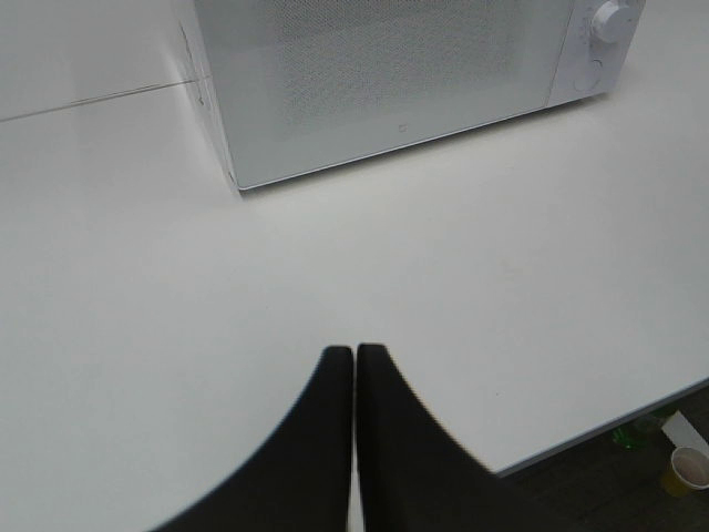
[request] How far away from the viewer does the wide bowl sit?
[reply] I can't spot any wide bowl.
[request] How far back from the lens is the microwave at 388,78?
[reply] 49.8 centimetres
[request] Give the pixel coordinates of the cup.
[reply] 692,469
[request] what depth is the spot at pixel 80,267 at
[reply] 48.0 centimetres
